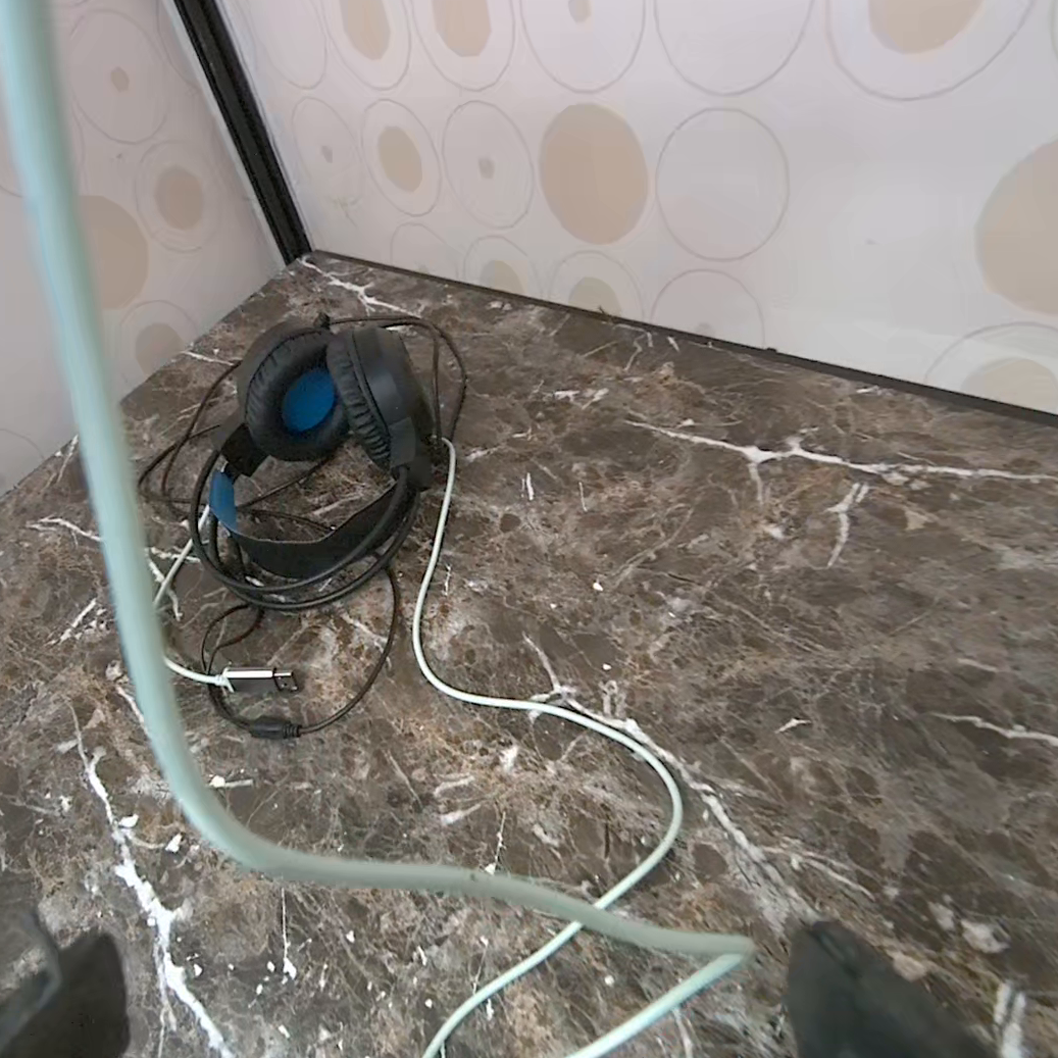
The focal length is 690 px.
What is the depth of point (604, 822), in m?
0.36
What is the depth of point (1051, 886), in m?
0.30
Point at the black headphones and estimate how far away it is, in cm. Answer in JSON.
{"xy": [289, 393], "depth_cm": 53.7}
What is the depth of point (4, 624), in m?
0.56
